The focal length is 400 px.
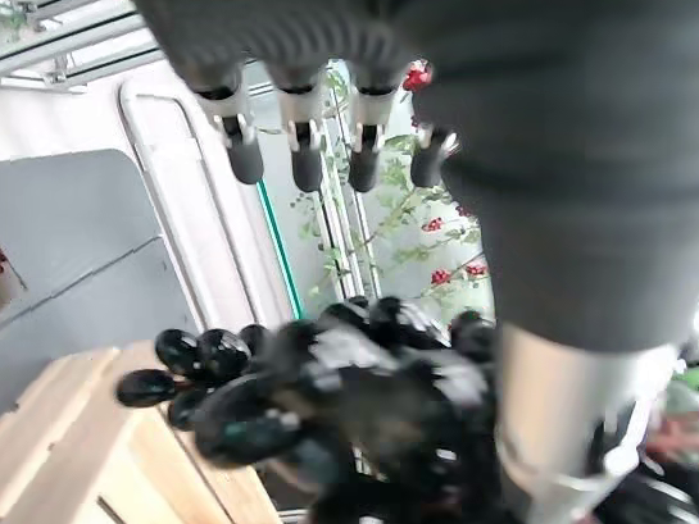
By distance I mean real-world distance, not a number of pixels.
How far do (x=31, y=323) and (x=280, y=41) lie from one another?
0.431 meters

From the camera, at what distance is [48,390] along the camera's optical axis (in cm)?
36.2

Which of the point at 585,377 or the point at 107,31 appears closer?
the point at 585,377

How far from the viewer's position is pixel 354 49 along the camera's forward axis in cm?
7.9

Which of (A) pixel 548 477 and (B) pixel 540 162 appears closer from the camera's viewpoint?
(B) pixel 540 162

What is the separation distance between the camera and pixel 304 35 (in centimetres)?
7.5

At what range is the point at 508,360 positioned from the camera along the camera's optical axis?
0.234ft

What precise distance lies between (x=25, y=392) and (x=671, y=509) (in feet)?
1.515

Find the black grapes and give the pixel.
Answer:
[352, 405]

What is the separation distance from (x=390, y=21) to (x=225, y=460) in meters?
0.114

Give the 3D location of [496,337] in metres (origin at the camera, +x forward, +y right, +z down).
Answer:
(0.074, 0.028, 0.014)

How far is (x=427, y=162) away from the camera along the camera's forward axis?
0.530 ft

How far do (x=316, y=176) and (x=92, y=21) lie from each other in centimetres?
102.0

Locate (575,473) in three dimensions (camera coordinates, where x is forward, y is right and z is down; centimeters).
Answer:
(7.3, 4.3, 4.1)

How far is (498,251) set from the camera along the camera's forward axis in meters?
0.063

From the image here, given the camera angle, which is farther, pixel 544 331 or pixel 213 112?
pixel 213 112

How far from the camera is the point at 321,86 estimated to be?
147 mm

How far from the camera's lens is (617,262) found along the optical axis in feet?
0.173
